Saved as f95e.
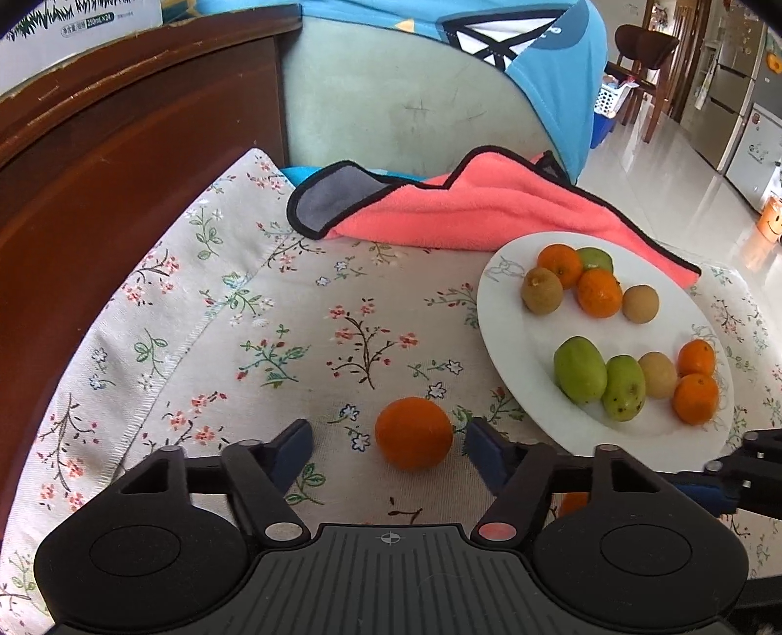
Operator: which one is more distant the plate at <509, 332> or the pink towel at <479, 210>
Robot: pink towel
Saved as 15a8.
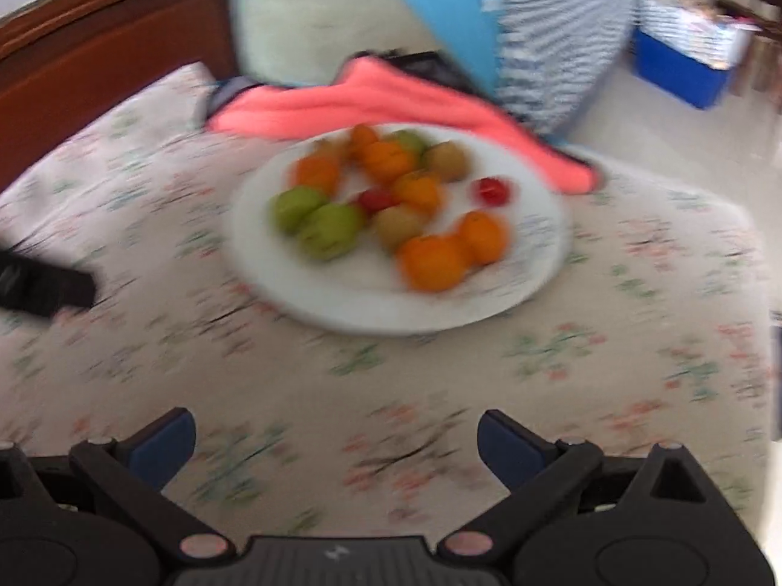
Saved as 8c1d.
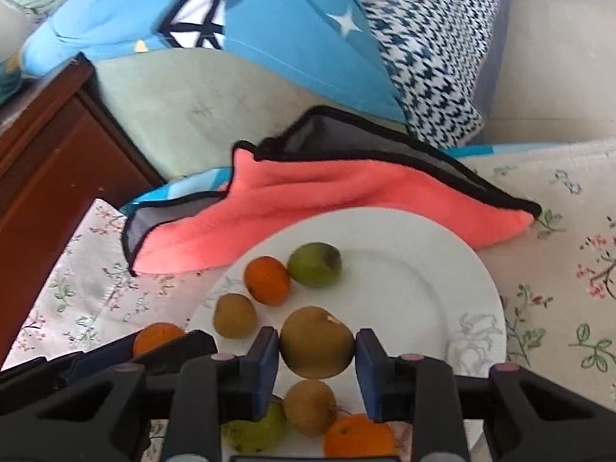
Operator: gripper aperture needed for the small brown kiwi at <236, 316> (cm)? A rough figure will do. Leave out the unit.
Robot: 3
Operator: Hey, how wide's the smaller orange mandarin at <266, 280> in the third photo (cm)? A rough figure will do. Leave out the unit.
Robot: 3
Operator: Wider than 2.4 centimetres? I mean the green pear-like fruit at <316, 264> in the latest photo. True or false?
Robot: True.
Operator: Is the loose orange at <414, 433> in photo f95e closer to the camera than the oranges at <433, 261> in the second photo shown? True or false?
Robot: True.
